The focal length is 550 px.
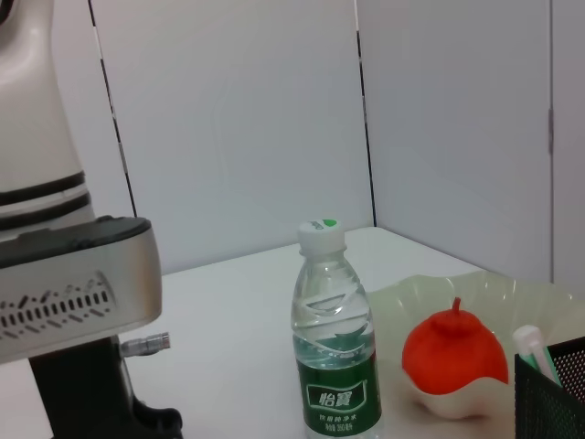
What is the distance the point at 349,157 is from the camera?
3.114 ft

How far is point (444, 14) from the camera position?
27.57 inches

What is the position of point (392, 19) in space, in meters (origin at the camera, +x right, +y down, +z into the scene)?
(0.135, -0.291, 0.806)

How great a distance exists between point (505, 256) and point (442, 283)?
15.6 centimetres

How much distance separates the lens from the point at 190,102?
32.94 inches

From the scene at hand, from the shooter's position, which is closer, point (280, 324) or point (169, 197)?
point (280, 324)

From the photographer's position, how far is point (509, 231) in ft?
2.22

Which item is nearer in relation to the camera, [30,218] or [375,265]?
[30,218]

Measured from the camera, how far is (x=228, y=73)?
846mm

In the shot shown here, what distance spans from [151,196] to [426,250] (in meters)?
0.43

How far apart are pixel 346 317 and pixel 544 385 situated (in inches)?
5.13

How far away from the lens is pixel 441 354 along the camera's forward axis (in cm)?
44.3

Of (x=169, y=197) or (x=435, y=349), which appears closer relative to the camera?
(x=435, y=349)

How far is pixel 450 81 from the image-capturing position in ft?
2.35

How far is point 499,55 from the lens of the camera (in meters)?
0.63

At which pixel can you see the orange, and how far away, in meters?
(454, 351), 0.440 meters

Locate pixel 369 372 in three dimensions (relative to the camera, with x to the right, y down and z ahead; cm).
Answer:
(5.0, 10.7, 39.2)

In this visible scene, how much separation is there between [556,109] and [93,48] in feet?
1.96
